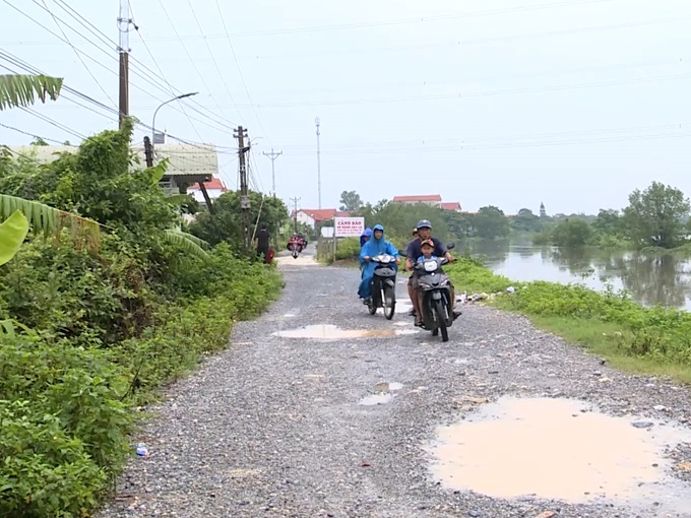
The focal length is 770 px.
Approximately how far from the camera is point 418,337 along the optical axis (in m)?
9.27

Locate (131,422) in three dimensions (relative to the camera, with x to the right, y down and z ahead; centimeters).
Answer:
(-121, 93, 447)

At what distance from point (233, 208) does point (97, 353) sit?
24194 millimetres

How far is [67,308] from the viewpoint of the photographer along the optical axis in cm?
728

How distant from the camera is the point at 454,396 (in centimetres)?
582

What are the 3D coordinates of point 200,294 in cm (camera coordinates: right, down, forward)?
(-231, 56, 1250)

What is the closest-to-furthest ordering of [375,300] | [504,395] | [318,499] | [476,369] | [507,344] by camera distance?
[318,499] → [504,395] → [476,369] → [507,344] → [375,300]

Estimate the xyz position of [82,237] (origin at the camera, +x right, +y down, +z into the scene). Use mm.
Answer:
(-2206, -183, 6657)

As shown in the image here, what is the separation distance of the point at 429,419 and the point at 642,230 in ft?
218

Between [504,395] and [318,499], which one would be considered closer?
[318,499]

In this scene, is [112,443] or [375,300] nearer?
[112,443]

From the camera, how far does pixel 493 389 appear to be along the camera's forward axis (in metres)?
6.04

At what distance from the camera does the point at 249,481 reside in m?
3.95

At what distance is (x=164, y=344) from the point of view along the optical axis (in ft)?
24.4

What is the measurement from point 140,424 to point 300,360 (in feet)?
9.38

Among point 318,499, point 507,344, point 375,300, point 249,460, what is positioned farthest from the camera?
point 375,300

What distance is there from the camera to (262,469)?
13.7 ft

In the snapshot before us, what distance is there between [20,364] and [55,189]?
6.35 meters

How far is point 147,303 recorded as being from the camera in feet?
29.8

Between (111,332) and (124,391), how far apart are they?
3.40 metres

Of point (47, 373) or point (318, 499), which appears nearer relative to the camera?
point (318, 499)

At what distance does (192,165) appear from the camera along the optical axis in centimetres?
2962

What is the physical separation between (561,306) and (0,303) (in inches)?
297
